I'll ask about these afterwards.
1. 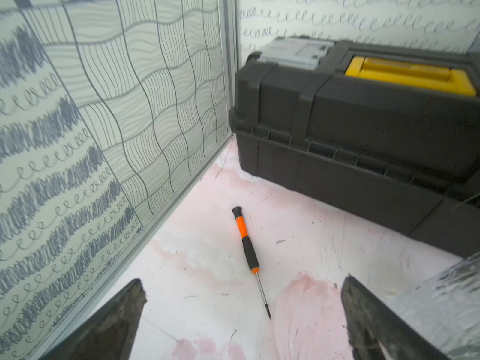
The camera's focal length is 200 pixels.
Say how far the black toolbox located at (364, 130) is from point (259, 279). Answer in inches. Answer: Roughly 8.2 in.
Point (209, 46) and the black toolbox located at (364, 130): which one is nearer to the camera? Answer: The black toolbox located at (364, 130) is in front.
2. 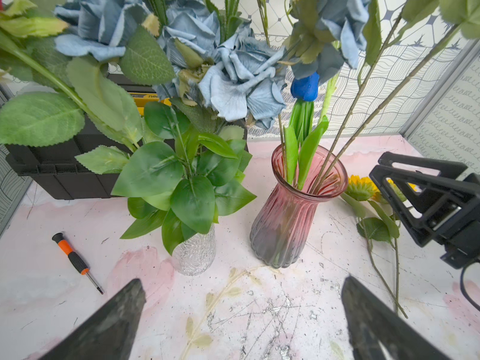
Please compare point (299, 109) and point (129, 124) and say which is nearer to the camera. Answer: Point (129, 124).
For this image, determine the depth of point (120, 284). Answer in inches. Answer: About 13.7 in from the camera.
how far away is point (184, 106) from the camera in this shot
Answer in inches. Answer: 7.9 in or so.
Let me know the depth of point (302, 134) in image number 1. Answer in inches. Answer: About 10.3 in.
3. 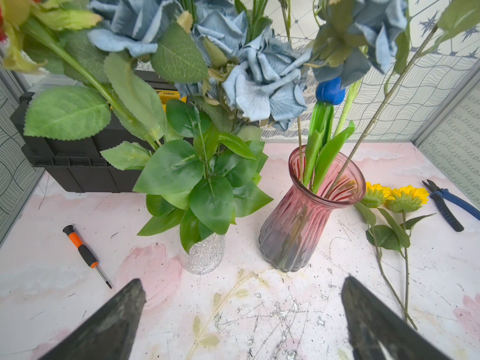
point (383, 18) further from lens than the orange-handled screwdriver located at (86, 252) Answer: no
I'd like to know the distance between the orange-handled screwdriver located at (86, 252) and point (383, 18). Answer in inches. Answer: Somewhere around 18.8 in.
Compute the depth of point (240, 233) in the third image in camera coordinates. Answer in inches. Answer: Estimated at 16.8 in.
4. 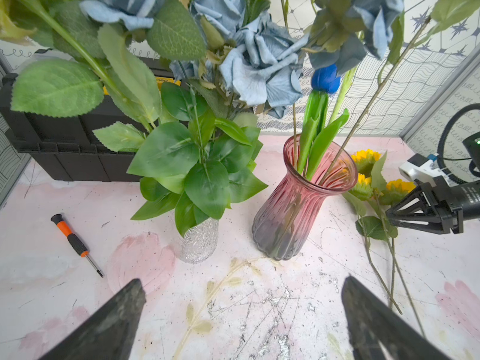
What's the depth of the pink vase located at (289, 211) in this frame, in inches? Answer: Depth: 11.8 in.
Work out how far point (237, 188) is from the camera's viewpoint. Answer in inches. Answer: The camera is 9.0 in from point (237, 188).
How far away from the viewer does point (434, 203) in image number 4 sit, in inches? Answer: The depth is 13.6 in.
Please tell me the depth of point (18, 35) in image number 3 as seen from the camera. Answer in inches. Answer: 4.2 in from the camera.
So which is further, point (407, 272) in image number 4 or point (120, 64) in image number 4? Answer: Point (407, 272) in image number 4 lies farther out.
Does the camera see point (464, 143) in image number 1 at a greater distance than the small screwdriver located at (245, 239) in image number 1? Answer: no
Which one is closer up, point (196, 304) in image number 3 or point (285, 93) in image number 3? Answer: Pretty sure it's point (285, 93) in image number 3.
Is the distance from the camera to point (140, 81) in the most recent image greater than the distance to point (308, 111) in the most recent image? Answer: no
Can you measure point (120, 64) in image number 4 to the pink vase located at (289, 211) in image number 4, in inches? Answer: I'd say 10.1 in.
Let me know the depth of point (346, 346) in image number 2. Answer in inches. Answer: Maybe 12.8 in.
